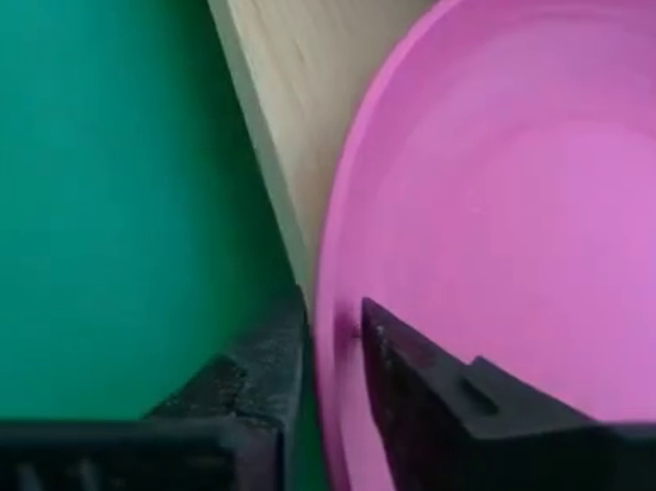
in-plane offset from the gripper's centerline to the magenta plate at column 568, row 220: Right by 0.068 m; up by 0.002 m.
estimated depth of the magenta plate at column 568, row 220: 0.145 m.
